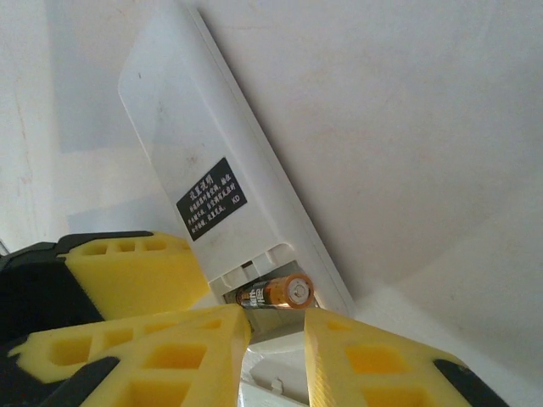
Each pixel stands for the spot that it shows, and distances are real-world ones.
The distance from the point at x=299, y=130 to the point at x=267, y=204 is 2.7 centimeters.
The camera's distance to the point at x=38, y=103 comes out to 26.0 centimeters.
Looking through the camera, the point at x=13, y=25 is about 25.5 centimeters away.
Seen from the camera, the point at x=464, y=261 lies at a depth of 8.6 centimeters.
The picture puts the point at x=299, y=130 at a depth of 11.0 centimeters.
The distance from the camera to the point at x=267, y=204 is 10.3 centimeters.
